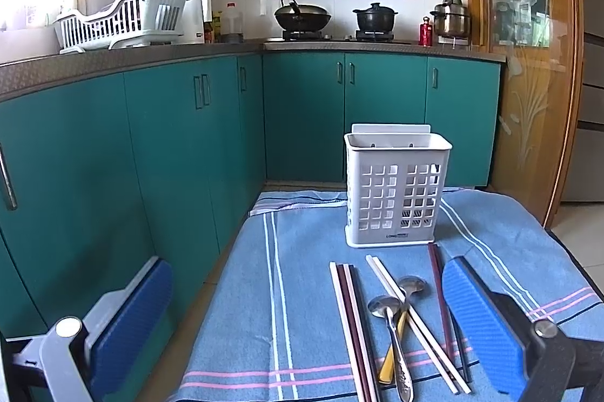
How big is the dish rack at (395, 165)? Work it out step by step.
Real span ≈ 18.3 cm
Edges: (397, 124), (399, 244)
Span in the image = √((399 - 397)² + (244 - 124)²) = 120 px
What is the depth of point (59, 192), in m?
0.438
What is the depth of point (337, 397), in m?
0.249
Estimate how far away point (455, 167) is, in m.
1.736
